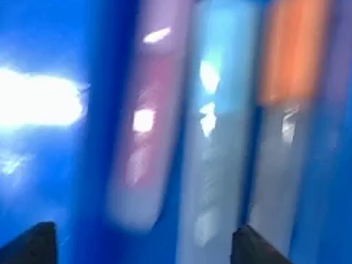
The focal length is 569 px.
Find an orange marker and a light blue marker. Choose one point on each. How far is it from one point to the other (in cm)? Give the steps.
Orange marker: at (289, 98), depth ≈ 21.0 cm
Light blue marker: at (215, 134), depth ≈ 21.8 cm
Difference across the image ≈ 3.0 cm
Depth difference = 21.8 - 21.0 = 0.8 cm
Total distance = √(difference across the image² + depth difference²) = √(3.0² + 0.8²) = 3.1 cm
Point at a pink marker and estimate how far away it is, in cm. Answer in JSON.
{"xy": [155, 84], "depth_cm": 21.8}
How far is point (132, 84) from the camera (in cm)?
22.2
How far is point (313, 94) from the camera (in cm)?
20.7
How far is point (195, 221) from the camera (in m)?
0.227
